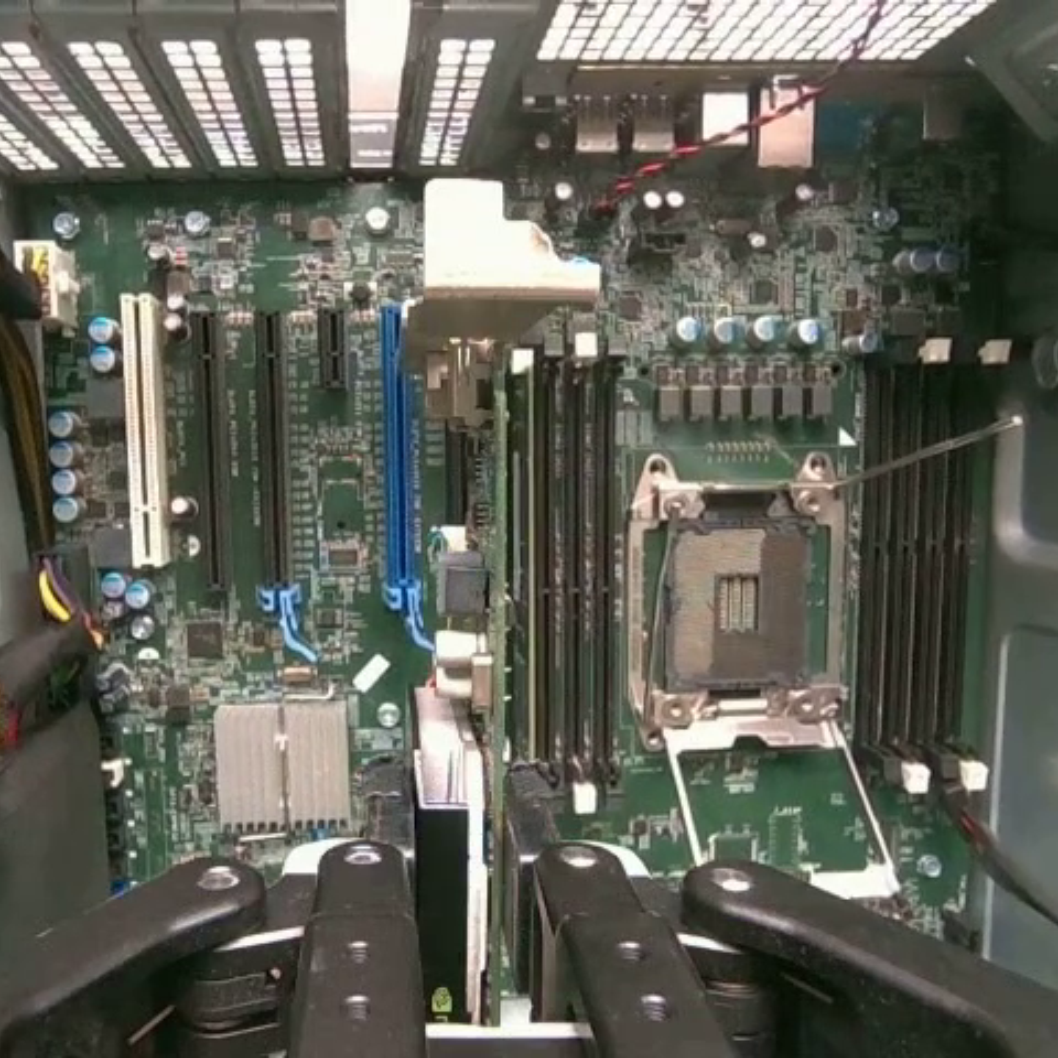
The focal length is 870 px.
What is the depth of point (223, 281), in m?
0.282
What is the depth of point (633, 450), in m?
0.293
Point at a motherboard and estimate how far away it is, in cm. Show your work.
Pixel: (589, 534)
Edge pixels: (99, 602), (984, 522)
Size in pixels = √((984 − 99)² + (602 − 522)²) = 889 px
Real size ≈ 30.5 cm
Distance from the camera = focal length × real size ÷ size in pixels = 870 × 30.5 ÷ 889 = 29.8 cm
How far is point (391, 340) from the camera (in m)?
0.279
